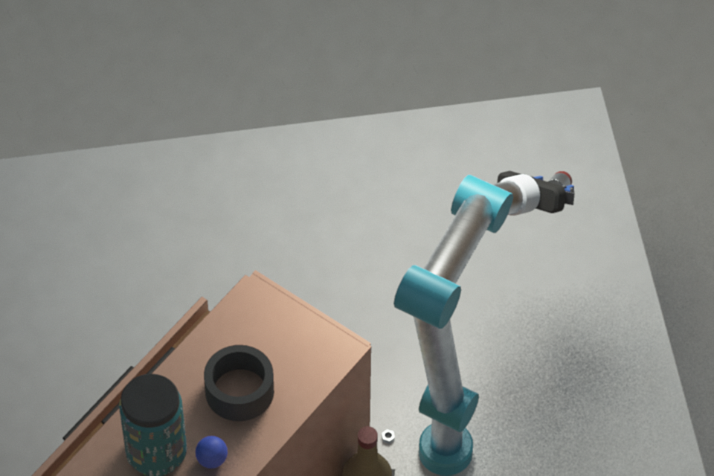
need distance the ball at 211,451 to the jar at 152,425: Approx. 0.12m.
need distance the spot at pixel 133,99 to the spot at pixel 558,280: Approx. 1.64m.
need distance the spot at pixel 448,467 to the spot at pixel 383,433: Approx. 0.13m.
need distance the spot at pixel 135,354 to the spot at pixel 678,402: Approx. 0.91m.
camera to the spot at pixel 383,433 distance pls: Approx. 4.03m.
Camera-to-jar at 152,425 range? Approx. 3.39m.
